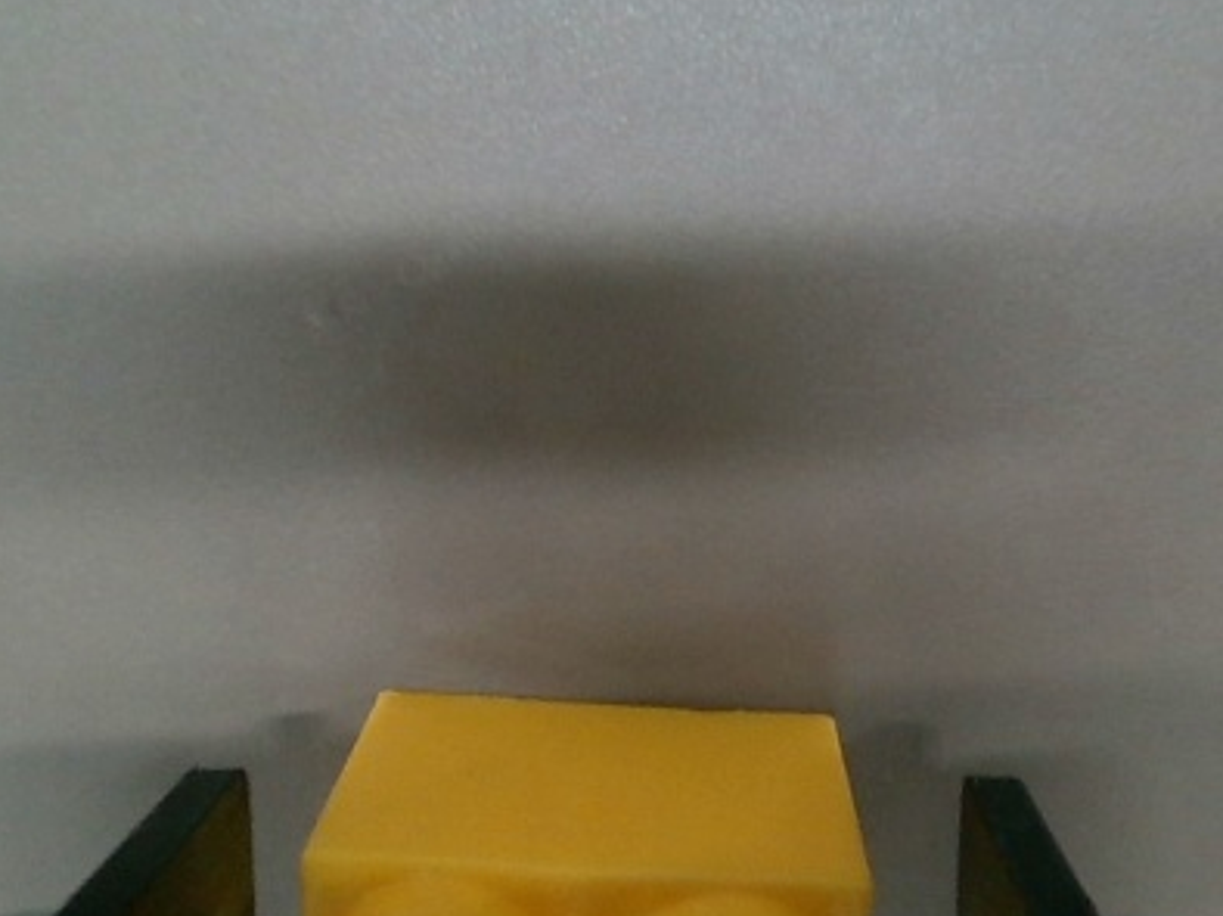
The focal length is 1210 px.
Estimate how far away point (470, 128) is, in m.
0.146
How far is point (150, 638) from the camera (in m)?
0.158
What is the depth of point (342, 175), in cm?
14.7
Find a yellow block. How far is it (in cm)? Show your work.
Location: (563, 892)
Endpoints: (305, 886), (867, 886)
Size in the image = 867 - 305 = 562 px
Physical size ≈ 6.0 cm
Distance from the camera = focal length * physical size / size in the image = 1210 * 6.0 / 562 = 12.9 cm
